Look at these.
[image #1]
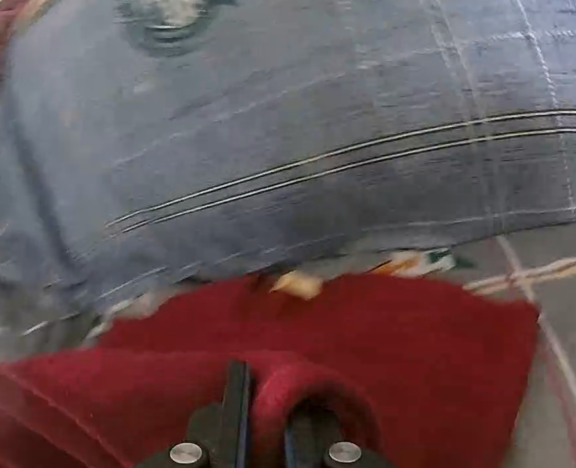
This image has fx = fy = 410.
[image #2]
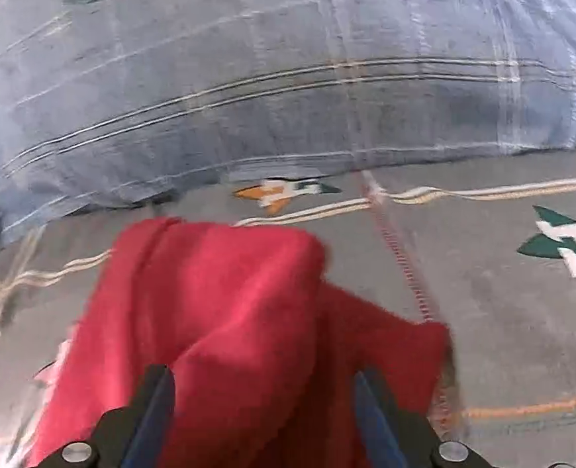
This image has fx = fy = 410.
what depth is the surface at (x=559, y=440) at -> 0.150 m
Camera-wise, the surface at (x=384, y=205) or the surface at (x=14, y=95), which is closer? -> the surface at (x=384, y=205)
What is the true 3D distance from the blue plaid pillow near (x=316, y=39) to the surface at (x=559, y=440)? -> 0.373 m
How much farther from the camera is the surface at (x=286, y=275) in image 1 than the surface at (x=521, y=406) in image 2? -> 0.221 m
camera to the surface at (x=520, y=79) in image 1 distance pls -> 0.289 m
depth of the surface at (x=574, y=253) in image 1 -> 0.269 m
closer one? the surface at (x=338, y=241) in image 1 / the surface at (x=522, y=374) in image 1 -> the surface at (x=522, y=374) in image 1
